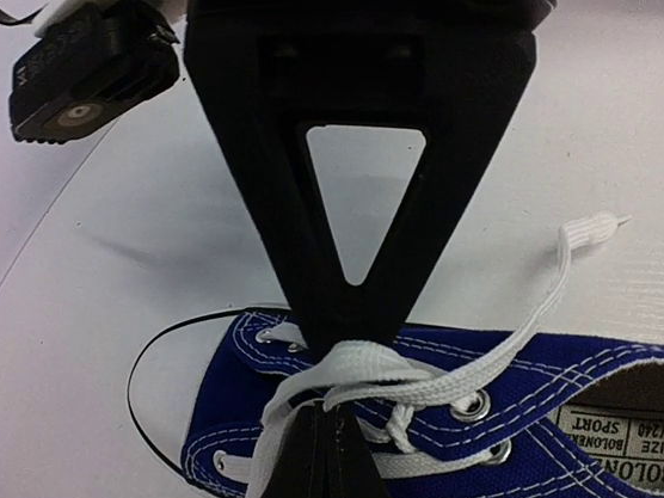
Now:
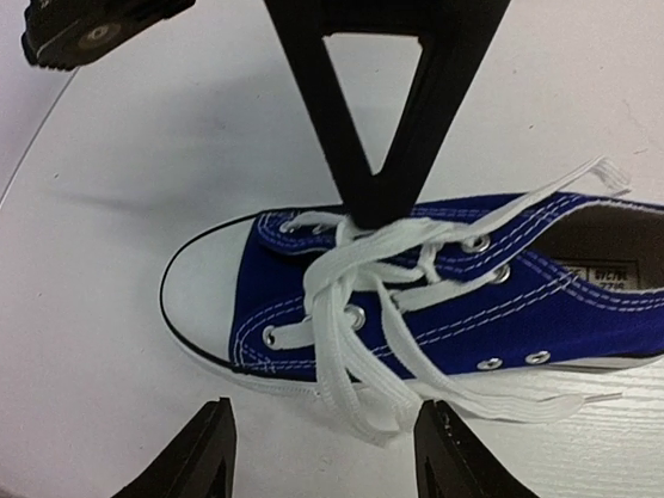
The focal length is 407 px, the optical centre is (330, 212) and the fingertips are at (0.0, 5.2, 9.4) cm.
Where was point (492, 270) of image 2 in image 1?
[486, 449]
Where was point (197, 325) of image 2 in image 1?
[155, 426]
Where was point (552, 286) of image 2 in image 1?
[565, 479]
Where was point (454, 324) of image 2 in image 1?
out of view
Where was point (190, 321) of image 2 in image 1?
[150, 420]
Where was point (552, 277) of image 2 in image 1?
[567, 467]
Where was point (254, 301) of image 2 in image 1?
[212, 418]
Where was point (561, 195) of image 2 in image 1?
[604, 344]
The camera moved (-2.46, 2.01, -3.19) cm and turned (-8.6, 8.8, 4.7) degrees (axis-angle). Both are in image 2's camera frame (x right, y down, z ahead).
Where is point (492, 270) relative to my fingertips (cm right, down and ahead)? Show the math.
Match in image 1: (486, 449)
Lens distortion: too large to triangulate
Depth ≈ 11.9 cm
Right of the camera ≈ 5.1 cm
Down from the camera ≈ 1.8 cm
Offset = (right, down, depth) - fingertips = (5.1, 1.8, 11.9) - (0.0, 5.2, 9.4) = (5.1, -3.4, 2.5) cm
Between the fingers? no
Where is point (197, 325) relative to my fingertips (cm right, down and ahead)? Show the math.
Match in image 1: (155, 426)
Lens distortion: too large to triangulate
Depth ≈ 16.6 cm
Right of the camera ≈ -5.7 cm
Down from the camera ≈ 4.9 cm
Offset = (right, down, depth) - fingertips = (-5.7, 4.9, 16.6) - (0.0, 5.2, 9.4) = (-5.7, -0.3, 7.2) cm
Between the fingers? no
